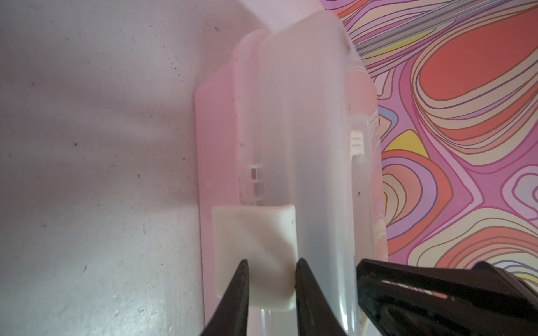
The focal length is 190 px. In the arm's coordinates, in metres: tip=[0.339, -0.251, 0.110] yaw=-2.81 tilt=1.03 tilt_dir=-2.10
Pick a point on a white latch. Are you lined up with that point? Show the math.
White latch: pixel (256, 232)
Going straight down, the gripper lands at: (269, 273)
Gap right in the picture ≈ -0.007 m
Gap up in the picture ≈ 0.019 m
Picture right, in the arm's axes = (cos(yaw), sin(yaw)) = (cos(-2.81), sin(-2.81)) = (-0.946, -0.326)
Picture up, in the arm's axes = (-sin(yaw), cos(yaw)) = (0.326, -0.946)
Move = gap right · picture right + gap up · picture up = -0.007 · (-0.946, -0.326) + 0.019 · (0.326, -0.946) = (0.013, -0.016) m
Goal = tip + move = (0.339, -0.251) + (0.013, -0.016) = (0.352, -0.267) m
Distance to move = √(0.013² + (-0.016)²) = 0.021 m
Lined up (within 0.02 m)? 0.021 ≥ 0.02, so no
